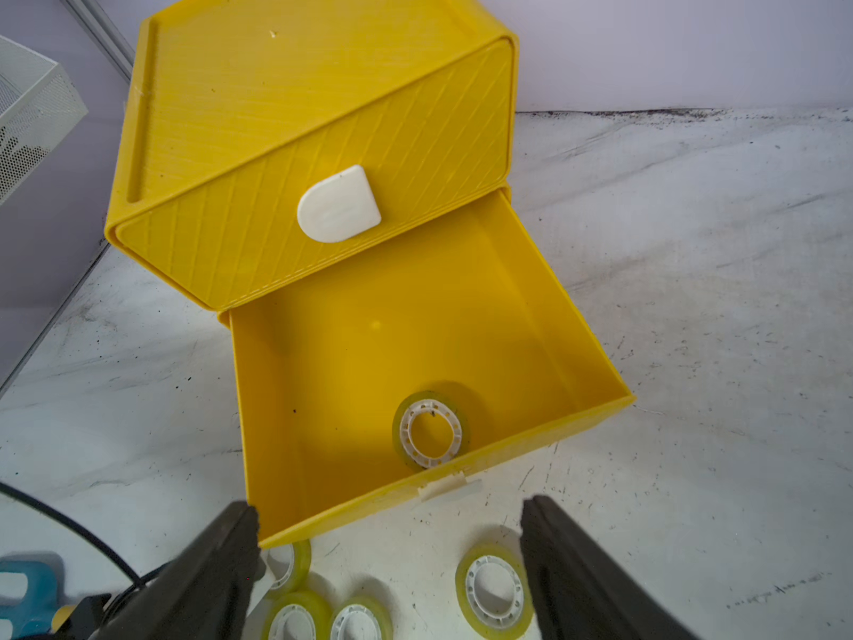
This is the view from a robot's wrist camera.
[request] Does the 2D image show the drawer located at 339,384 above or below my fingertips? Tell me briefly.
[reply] In the 2D image, the drawer located at 339,384 is above the fingertips.
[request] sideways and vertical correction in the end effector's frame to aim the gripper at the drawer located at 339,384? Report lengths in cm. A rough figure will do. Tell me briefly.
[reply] You'd move 3 cm to the left and 7 cm down.
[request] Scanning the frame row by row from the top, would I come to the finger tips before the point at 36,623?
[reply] Yes.
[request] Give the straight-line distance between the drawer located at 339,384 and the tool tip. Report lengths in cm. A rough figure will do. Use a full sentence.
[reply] Distance from the claw tips to the drawer located at 339,384 is estimated at 16 cm.
